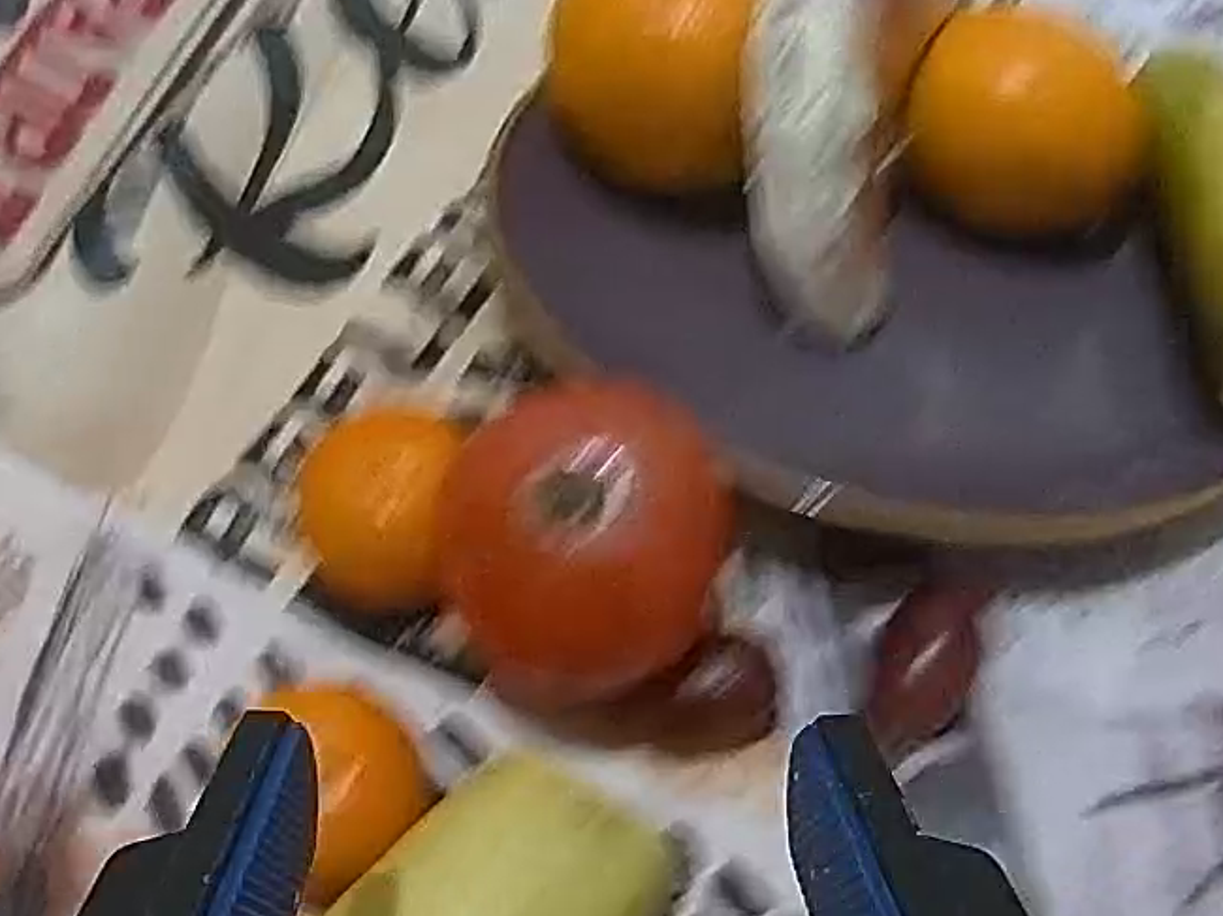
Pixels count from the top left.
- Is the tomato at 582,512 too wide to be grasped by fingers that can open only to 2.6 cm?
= yes
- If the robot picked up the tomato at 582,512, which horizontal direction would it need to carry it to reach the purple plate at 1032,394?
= right
